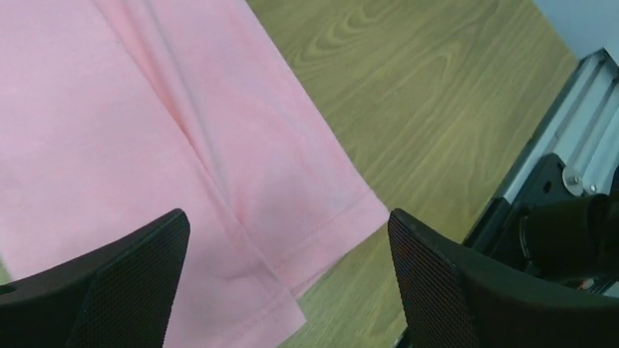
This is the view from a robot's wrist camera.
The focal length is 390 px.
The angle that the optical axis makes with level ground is 59 deg.
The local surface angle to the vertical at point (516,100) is 90 deg.
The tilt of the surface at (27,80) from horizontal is 2 deg.
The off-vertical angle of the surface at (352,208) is 52 deg.
